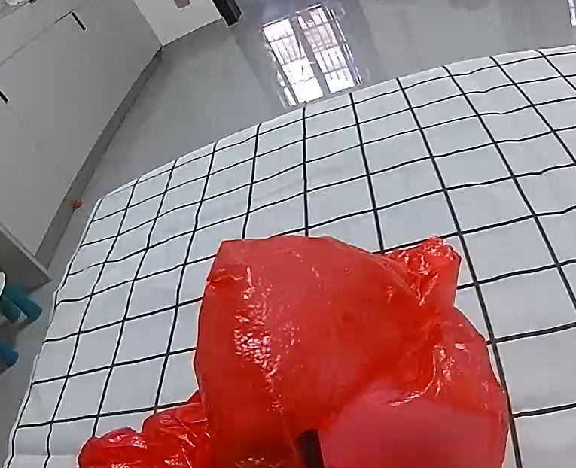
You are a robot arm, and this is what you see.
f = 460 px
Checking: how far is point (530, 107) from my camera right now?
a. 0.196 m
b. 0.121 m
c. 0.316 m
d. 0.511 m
c. 0.316 m

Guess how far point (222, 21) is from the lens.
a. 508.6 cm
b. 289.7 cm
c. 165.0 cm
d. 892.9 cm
b. 289.7 cm

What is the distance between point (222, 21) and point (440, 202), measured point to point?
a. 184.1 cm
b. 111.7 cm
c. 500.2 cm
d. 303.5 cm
d. 303.5 cm

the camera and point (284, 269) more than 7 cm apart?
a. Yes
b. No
a. Yes

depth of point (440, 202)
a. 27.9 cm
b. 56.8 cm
a. 27.9 cm

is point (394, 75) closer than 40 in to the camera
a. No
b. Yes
a. No

